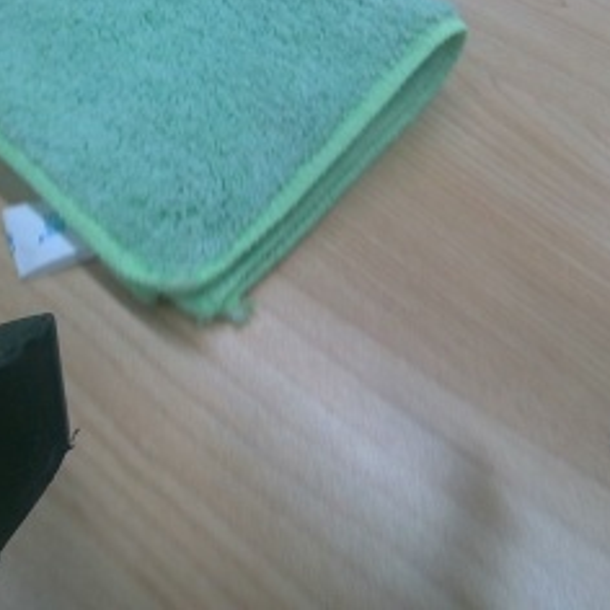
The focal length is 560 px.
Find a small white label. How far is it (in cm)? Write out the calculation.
Location: (47, 249)
Edges: (36, 206), (57, 270)
Apparent size = √((57 - 36)² + (270 - 206)²) = 67 px
Physical size ≈ 1.9 cm
Depth = focal length · physical size / apparent size = 560 · 1.9 / 67 = 15.9 cm
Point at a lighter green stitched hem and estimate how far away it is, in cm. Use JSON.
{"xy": [208, 293], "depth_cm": 14.1}
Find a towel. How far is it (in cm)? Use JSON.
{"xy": [187, 112], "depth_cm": 15.4}
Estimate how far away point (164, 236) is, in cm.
14.2
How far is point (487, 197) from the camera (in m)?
0.162
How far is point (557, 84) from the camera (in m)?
0.184
